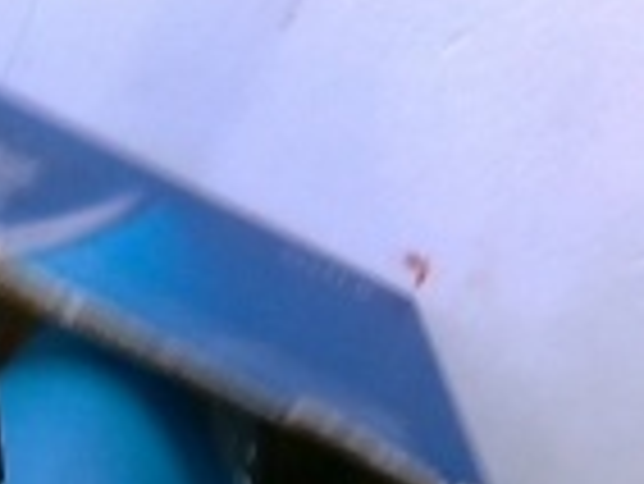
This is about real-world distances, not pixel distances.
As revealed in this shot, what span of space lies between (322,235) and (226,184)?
0.037m

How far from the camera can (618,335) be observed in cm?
34.9

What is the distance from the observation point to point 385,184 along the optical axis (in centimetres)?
33.6

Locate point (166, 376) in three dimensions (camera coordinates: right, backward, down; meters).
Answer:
(-0.032, -0.199, 0.027)

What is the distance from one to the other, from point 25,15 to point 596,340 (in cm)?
22.1

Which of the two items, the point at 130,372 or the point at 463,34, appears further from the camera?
the point at 463,34

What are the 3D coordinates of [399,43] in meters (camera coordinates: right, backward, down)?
(0.025, -0.328, -0.064)

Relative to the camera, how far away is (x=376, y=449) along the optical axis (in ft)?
0.579

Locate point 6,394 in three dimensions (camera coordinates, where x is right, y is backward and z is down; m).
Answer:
(-0.060, -0.185, 0.029)

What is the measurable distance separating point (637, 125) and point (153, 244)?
0.181 m

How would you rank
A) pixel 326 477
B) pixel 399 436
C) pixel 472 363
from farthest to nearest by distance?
pixel 472 363 → pixel 326 477 → pixel 399 436

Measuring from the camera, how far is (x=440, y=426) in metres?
0.212

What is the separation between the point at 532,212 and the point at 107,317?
20.1 centimetres

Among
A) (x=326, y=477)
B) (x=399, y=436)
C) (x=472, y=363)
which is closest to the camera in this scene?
(x=399, y=436)

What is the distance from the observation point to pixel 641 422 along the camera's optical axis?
0.356 meters

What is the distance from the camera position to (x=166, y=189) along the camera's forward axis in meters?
0.312

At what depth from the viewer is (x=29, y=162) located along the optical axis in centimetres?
24.7

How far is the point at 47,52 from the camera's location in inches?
12.78

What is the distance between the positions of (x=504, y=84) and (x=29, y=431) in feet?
0.693

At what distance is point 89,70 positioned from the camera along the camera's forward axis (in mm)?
326

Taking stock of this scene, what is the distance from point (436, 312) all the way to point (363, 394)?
5.82 inches

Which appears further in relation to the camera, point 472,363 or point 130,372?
point 472,363
